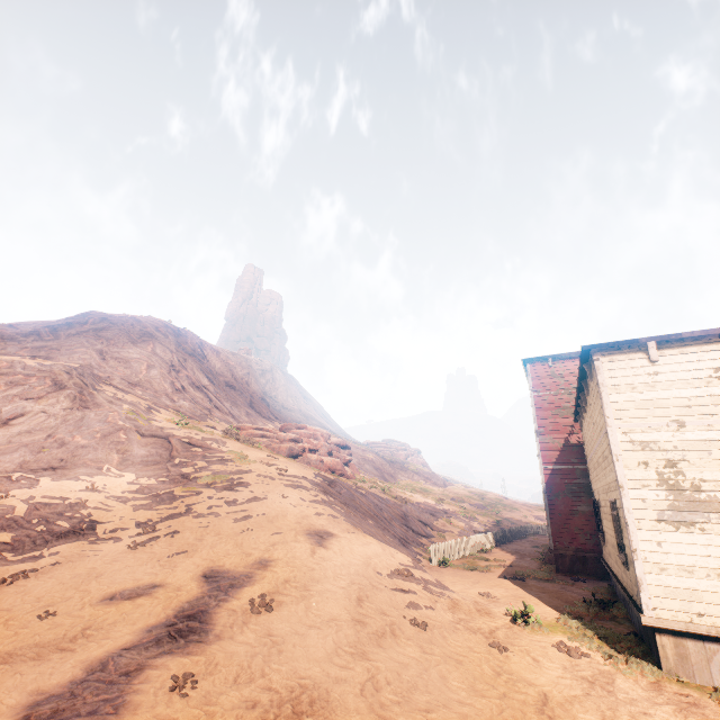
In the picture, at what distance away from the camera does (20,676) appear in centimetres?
571

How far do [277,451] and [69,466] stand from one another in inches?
579

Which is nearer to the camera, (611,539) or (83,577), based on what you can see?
(83,577)

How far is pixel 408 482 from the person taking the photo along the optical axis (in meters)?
56.8

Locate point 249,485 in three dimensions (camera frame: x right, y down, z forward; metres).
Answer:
(-5.09, 5.77, 16.55)

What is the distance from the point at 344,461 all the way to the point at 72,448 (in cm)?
2339

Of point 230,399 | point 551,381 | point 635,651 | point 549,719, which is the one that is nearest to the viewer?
point 549,719

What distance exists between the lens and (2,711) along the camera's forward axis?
16.3ft

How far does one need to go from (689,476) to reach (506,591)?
8537 millimetres

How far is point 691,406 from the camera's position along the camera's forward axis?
27.5 ft

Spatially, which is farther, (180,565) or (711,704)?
(180,565)

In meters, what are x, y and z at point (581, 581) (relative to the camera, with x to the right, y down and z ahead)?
(9.82, 9.82, 16.00)

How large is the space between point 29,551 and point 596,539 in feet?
73.8

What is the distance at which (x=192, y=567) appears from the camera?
9.94 meters

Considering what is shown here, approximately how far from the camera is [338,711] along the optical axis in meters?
5.20

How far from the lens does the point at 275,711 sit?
16.8 ft

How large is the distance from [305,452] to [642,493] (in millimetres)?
26393

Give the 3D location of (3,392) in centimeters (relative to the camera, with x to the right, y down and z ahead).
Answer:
(-1986, 179, 2008)

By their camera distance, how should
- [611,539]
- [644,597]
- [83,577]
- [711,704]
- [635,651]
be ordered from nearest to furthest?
[711,704], [644,597], [635,651], [83,577], [611,539]

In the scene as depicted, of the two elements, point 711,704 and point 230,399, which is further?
point 230,399

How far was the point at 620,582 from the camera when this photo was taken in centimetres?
1084

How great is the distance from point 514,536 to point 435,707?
31.5 m

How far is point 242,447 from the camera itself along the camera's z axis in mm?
22969
